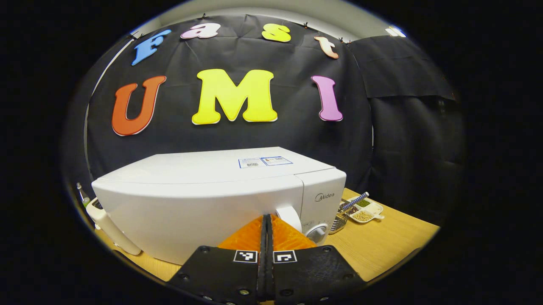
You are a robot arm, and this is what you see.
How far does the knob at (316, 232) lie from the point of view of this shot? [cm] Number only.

16.4

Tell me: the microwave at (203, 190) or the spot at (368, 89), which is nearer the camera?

microwave at (203, 190)

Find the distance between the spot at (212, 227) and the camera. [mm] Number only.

118

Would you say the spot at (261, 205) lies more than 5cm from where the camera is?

yes

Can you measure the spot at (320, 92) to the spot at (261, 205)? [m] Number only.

0.667

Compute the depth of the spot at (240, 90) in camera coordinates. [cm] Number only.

47.4

